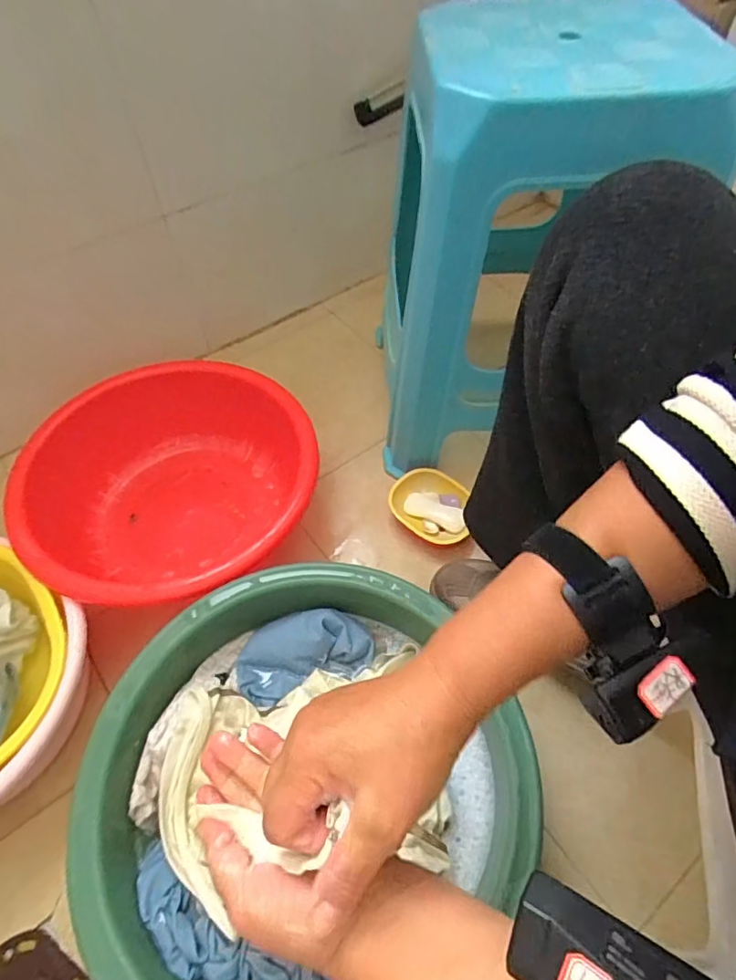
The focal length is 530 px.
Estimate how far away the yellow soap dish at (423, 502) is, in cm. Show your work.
Endpoints: (387, 500), (467, 500)
Physical size ~ 10.8 cm
Size in pixels = 467 - 387 = 80 px
Distance = focal length * physical size / size in pixels = 530 * 10.8 / 80 = 71.5 cm
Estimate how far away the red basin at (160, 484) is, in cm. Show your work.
Endpoints: (5, 484), (315, 484)
Physical size ~ 41.0 cm
Size in pixels = 315 - 5 = 310 px
Distance = focal length * physical size / size in pixels = 530 * 41.0 / 310 = 70.1 cm
